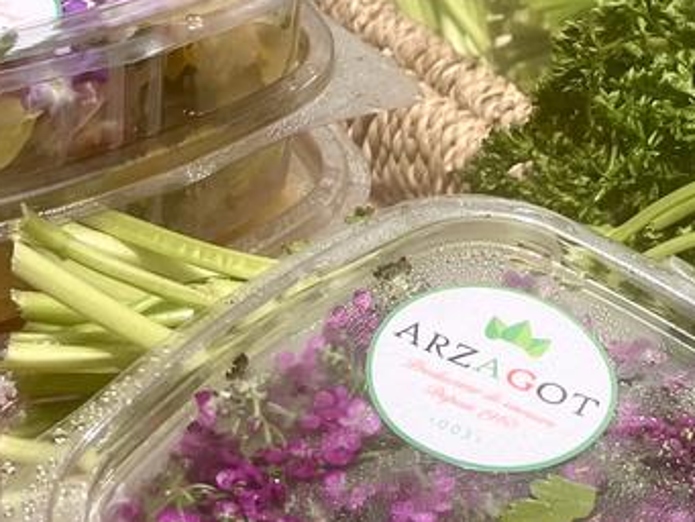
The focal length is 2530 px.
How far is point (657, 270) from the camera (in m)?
0.418
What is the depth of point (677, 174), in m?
0.431
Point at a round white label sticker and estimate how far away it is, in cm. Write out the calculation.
Position in the image: (490, 380)
Edges: (369, 355), (614, 402)
Apparent size = sqrt((614 - 369)^2 + (402 - 355)^2) = 249 px
True size: about 3.9 cm
Depth = focal length * true size / apparent size = 2530 * 3.9 / 249 = 39.6 cm
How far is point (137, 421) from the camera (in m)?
0.390
